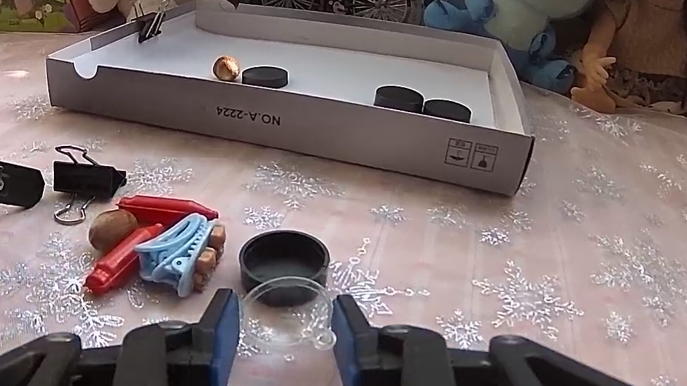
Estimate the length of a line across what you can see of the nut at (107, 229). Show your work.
True span ≈ 2.2 cm
Edge pixels: (90, 244), (129, 211)
Apparent span = √((129 - 90)² + (244 - 211)²) = 51 px
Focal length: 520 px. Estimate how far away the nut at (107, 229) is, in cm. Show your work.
Distance = focal length · true span / apparent span = 520 · 2.2 / 51 = 22.4 cm
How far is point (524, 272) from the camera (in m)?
0.208
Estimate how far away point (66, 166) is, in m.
0.239
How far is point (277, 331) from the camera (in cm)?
17.6
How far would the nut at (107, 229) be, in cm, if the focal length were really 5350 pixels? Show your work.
Distance = focal length · true span / apparent span = 5350 · 2.2 / 51 = 230.8 cm
